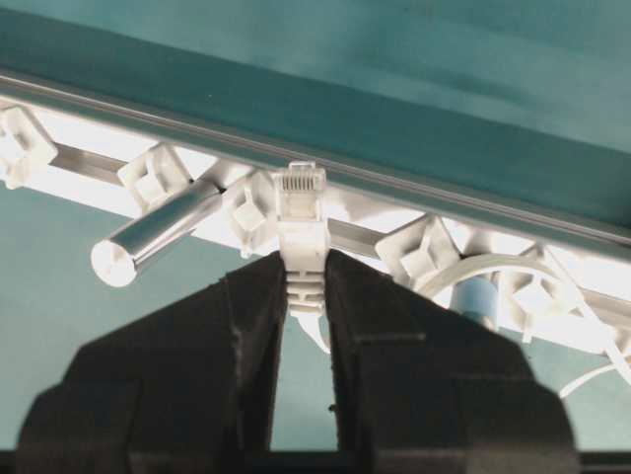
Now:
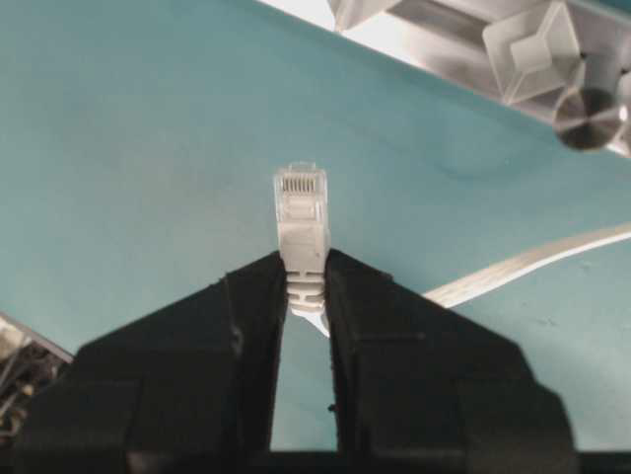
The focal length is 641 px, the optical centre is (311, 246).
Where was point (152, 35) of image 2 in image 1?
out of view
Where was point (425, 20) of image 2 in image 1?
[81, 166]
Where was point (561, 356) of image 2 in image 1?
[288, 406]
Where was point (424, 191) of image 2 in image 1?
[149, 288]
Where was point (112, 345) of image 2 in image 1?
on the gripper
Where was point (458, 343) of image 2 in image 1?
on the gripper
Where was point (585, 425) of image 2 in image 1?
hidden
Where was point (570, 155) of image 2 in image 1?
hidden
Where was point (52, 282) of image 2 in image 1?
out of view
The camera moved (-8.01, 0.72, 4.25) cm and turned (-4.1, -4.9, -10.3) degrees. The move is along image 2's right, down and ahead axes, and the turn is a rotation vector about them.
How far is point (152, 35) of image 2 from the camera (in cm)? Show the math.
Match in image 1: out of view, so can't triangulate
Depth ≈ 23.9 cm
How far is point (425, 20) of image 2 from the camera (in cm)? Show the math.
Match in image 1: (81, 166)
Lens distortion: small
With the camera's turn undone = (81, 166) rotated by (4.1, 4.9, 10.3) degrees = (160, 87)
Disparity in x = 160 − 425 = -265 px
Pixels from centre = 160 − 311 = -151 px
Depth = (focal length × move right − pixels from centre × move ahead) ÷ disparity = (641 × (-8.01) − (-151) × 4.25) ÷ (-265) = (-5134.41 − (-641.75)) ÷ (-265) = -4492.66 ÷ (-265) = 17.0 cm
